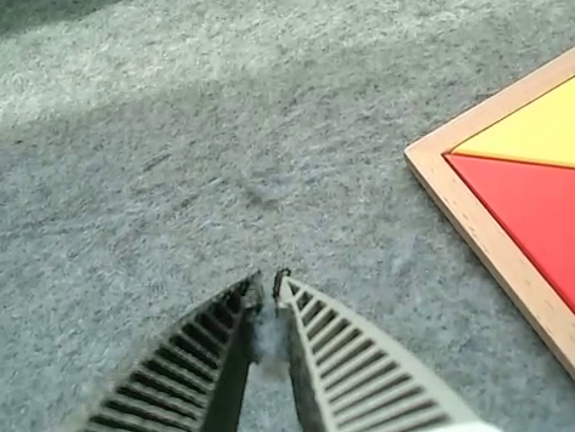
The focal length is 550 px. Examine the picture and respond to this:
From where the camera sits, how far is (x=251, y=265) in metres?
0.193

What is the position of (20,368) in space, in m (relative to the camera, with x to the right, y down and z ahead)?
(-0.097, 0.055, 0.201)

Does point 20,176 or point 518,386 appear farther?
point 20,176

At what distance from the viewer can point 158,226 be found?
8.35 inches

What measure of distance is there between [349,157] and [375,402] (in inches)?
4.95

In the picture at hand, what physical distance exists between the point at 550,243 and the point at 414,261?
4.0 cm

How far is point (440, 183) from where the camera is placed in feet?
0.585

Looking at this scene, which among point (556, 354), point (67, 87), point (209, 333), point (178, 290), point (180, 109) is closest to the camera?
point (209, 333)

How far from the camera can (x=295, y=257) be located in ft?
0.622

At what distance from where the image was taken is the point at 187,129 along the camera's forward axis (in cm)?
23.0

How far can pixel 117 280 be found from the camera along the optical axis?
206 millimetres

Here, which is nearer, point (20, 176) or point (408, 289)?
point (408, 289)

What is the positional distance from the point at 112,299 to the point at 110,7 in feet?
0.529

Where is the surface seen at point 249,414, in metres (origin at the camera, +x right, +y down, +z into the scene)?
(-0.012, 0.061, 0.170)

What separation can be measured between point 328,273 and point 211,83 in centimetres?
10.6

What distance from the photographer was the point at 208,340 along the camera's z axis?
0.108 m

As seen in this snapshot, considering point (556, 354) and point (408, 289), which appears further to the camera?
point (408, 289)

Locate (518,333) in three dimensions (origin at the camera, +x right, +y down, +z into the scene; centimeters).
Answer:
(6.7, 3.4, 15.9)

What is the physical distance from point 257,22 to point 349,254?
12.4cm

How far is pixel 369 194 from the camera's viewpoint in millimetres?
193

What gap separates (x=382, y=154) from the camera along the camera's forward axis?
0.651 feet

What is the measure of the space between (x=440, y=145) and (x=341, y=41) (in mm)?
71

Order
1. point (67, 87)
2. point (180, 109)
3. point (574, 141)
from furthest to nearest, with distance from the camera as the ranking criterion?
point (67, 87) > point (180, 109) > point (574, 141)
